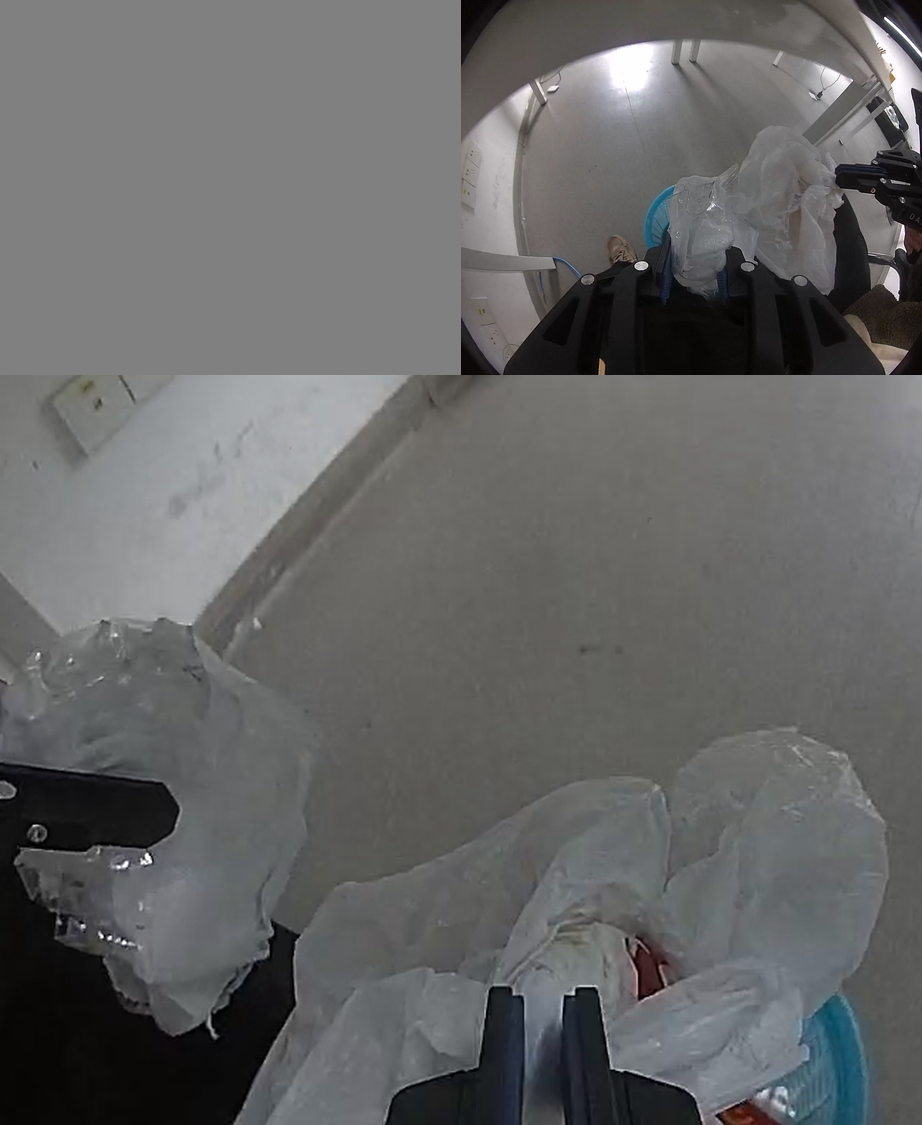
the spot at (x=141, y=772) range from camera (mm): 215
nearest pick (the spot at (x=578, y=530), the spot at (x=33, y=420)): spot at (x=33, y=420)
line length the spot at (x=33, y=420) to the spot at (x=881, y=640) (mm): 821
real distance the spot at (x=657, y=461) to the spot at (x=176, y=599) (mm): 563
